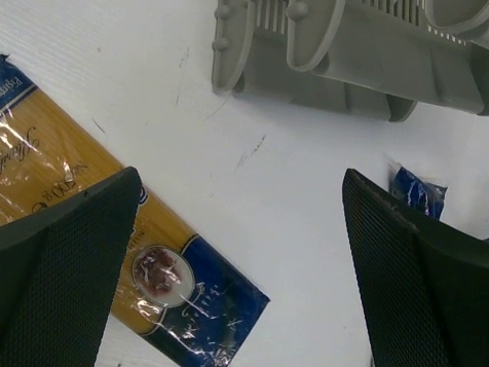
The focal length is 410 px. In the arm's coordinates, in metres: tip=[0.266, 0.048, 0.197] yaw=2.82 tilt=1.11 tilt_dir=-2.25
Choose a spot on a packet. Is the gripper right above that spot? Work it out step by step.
Packet: at (4, 147)
Spot straight below the gripper: (105, 172)
Offset right in the picture ~ -0.068 m
Offset up in the picture ~ 0.015 m
Picture right, in the arm's axes = (cos(yaw), sin(yaw)) = (cos(2.82), sin(2.82)) = (-0.949, 0.316)
Picture up, in the arm's axes = (-sin(yaw), cos(yaw)) = (-0.316, -0.949)
Move = offset right * picture right + offset up * picture up = -0.068 * (-0.949, 0.316) + 0.015 * (-0.316, -0.949) = (0.060, -0.036) m
New position = tip + move = (0.266, 0.048) + (0.060, -0.036) = (0.326, 0.012) m
Distance to move = sqrt(0.060**2 + (-0.036)**2) = 0.070 m
Lined up (within 0.02 m)? 0.070 >= 0.02, so no
